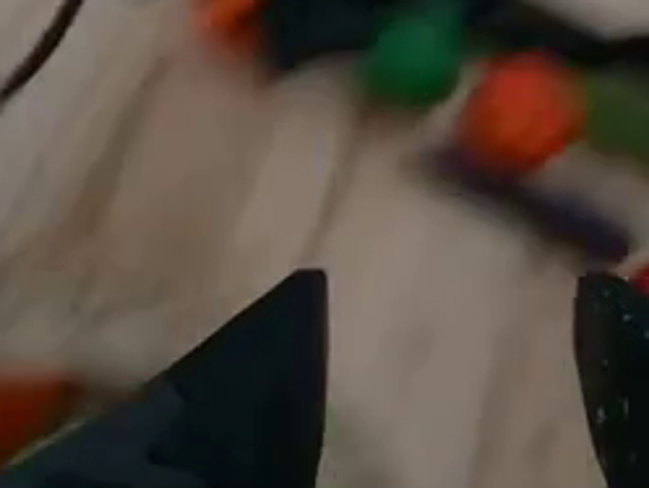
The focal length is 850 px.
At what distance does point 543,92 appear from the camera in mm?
566

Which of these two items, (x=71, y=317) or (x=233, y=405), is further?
(x=71, y=317)

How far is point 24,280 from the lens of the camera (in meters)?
0.46

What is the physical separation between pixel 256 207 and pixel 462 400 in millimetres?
170

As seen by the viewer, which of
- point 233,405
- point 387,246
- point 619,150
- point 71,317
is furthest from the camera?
point 619,150

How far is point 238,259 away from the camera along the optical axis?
0.51 meters

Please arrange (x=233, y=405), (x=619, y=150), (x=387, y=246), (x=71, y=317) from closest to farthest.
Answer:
(x=233, y=405), (x=71, y=317), (x=387, y=246), (x=619, y=150)

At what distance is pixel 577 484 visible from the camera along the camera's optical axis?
0.51m

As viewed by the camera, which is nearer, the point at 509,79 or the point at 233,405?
the point at 233,405

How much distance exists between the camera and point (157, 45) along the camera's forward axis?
54.5 centimetres

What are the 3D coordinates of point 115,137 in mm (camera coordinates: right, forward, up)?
(-124, 511, 65)

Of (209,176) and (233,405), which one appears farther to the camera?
(209,176)

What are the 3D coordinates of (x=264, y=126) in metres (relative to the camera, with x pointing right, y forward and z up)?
(-0.038, 0.546, 0.077)

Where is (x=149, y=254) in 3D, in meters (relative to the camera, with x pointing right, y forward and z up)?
(-0.098, 0.489, -0.005)

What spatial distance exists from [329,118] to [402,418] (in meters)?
0.20

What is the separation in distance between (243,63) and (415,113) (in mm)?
124

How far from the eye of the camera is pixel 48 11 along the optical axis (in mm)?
531

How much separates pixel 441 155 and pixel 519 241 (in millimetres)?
79

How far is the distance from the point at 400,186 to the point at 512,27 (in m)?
0.17

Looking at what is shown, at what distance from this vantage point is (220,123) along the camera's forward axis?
53.7 centimetres

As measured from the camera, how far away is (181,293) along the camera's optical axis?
48.7 centimetres

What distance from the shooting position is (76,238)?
480mm
